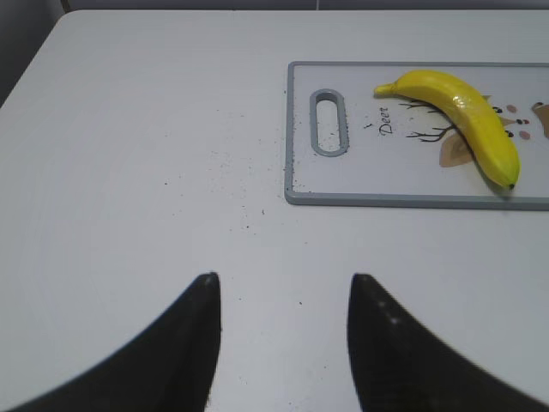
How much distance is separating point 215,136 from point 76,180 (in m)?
0.153

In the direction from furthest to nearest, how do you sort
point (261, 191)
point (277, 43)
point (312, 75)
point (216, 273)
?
point (277, 43)
point (312, 75)
point (261, 191)
point (216, 273)

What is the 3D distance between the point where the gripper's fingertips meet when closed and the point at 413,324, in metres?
0.040

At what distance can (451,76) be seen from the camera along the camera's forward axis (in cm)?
46.7

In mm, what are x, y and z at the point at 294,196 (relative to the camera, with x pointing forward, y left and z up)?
(409, -18, -3)

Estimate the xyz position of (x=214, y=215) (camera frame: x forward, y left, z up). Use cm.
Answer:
(40.7, 6.0, -2.1)

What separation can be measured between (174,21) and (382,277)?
0.501 meters

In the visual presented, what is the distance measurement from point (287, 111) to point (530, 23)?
38.0 centimetres

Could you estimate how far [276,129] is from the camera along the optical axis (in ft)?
1.579

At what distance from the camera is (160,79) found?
55.2 cm

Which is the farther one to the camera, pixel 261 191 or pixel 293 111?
pixel 293 111

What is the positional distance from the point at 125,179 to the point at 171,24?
0.310m

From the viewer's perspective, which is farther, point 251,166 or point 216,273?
point 251,166

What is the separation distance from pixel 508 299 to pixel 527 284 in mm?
24

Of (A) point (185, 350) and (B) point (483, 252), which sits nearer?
(A) point (185, 350)

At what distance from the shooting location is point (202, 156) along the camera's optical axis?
45.8 cm

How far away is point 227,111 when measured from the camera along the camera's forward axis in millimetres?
505

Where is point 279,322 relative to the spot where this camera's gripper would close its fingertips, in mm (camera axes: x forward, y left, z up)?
(216, 0, -70)

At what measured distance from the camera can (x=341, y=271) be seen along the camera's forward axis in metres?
0.363

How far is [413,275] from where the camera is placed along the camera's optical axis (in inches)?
14.10

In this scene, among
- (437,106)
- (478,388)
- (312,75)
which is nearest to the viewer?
(478,388)

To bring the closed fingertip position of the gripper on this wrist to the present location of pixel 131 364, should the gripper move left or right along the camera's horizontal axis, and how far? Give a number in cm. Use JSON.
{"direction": "left", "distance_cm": 2.7}

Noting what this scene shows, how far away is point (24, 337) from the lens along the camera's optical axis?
0.338 m

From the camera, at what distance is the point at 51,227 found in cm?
40.7

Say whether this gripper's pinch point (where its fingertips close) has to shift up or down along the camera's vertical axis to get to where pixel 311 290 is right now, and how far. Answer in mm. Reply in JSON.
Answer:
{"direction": "down", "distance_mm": 49}

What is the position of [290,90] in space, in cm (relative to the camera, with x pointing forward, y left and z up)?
(51.9, -1.7, 12.7)

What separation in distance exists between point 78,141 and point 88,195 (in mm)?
88
